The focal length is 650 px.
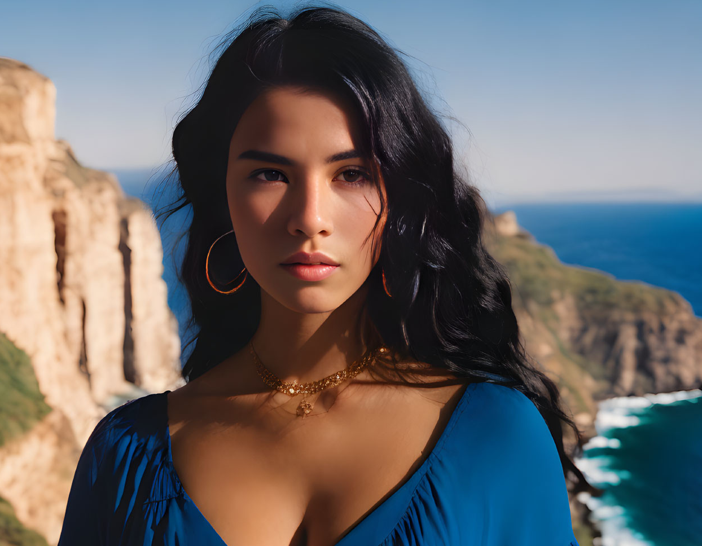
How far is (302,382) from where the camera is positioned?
1.63 m

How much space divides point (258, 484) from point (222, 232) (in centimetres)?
67

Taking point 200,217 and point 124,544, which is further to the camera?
point 200,217

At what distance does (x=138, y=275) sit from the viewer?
64.6ft

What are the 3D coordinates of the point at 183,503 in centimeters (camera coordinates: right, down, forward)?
(-38, 53, 149)

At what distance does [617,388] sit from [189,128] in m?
47.4

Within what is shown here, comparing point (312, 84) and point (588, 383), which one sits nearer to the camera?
point (312, 84)

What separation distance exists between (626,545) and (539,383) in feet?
105

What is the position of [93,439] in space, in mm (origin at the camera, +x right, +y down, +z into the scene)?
(-674, 436, 1682)

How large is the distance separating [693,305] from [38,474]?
61.8 metres

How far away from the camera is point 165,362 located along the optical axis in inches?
830

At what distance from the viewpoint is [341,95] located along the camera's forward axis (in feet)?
4.57

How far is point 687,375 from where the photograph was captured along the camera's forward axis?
4461cm

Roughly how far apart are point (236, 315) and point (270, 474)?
549 mm

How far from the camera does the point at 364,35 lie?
1.45 metres

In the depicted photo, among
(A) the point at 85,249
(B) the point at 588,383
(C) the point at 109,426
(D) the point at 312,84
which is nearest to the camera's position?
(D) the point at 312,84

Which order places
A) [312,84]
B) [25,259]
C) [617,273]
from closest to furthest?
[312,84] → [25,259] → [617,273]

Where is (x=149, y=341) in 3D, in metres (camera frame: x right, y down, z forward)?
(-6.36, 2.15, 20.22)

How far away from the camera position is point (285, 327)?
1622mm

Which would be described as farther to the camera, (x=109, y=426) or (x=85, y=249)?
(x=85, y=249)

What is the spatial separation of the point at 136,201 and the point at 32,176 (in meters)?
7.49

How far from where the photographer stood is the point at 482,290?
165 centimetres

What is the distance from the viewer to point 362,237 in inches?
56.0
